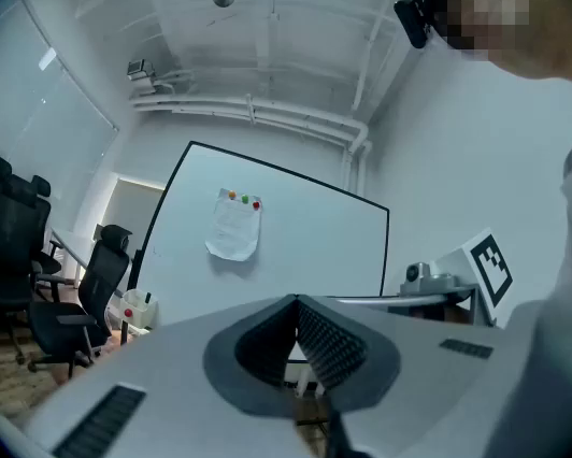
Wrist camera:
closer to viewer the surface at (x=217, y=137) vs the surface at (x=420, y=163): the surface at (x=420, y=163)
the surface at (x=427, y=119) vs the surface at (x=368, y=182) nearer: the surface at (x=427, y=119)
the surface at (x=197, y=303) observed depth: 60 cm
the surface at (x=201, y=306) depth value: 60 cm
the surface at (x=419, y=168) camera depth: 110 cm
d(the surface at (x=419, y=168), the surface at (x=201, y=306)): 179 cm
